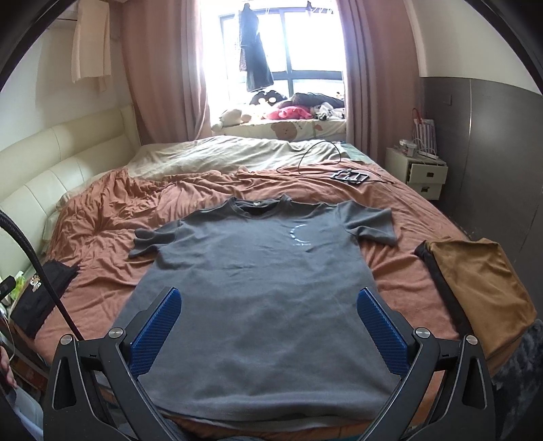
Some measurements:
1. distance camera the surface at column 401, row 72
1114 millimeters or so.
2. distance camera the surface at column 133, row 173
1128 millimeters or so.
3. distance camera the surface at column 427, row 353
53 millimeters or so.
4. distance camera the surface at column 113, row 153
1278 millimeters or so.
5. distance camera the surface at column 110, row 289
455 millimeters or so.
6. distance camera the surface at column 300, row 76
2018 millimeters or so.
